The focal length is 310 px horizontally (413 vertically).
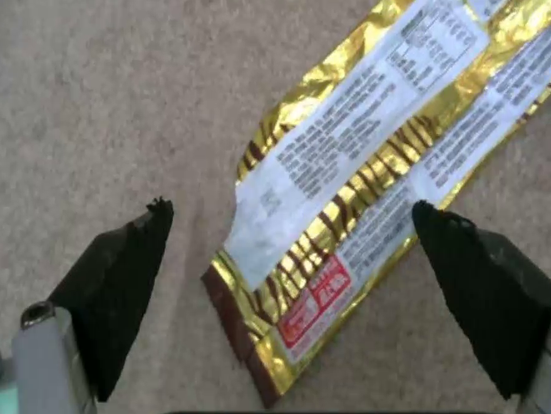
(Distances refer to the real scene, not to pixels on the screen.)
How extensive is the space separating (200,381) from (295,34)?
0.410ft

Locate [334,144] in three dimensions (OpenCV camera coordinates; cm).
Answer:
(2.6, -2.0, 13.3)

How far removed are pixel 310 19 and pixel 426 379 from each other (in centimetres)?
12.7

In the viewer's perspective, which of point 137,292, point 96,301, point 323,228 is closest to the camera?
point 96,301

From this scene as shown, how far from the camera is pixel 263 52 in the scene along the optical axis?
0.145m

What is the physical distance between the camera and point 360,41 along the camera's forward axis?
0.467 ft

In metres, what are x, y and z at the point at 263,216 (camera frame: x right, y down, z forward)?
(-0.005, 0.003, 0.131)

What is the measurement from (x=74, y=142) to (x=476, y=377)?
0.196 meters

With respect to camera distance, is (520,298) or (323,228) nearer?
(520,298)

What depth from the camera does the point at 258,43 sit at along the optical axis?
0.146 meters

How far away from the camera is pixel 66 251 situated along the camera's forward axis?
144 millimetres

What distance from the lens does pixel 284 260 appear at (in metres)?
0.126

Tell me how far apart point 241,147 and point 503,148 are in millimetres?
110

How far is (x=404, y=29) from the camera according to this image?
0.142 m

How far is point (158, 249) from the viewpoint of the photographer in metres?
0.110

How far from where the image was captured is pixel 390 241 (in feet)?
0.410

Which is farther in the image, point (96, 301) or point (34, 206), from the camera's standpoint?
point (34, 206)

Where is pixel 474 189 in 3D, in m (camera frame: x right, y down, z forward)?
(0.082, -0.005, 0.126)

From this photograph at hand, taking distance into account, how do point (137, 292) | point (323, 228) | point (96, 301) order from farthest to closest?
point (323, 228)
point (137, 292)
point (96, 301)

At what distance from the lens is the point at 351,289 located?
4.85 inches

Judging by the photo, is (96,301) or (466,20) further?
(466,20)

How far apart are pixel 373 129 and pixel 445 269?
5.3cm

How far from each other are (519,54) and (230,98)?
0.416 ft
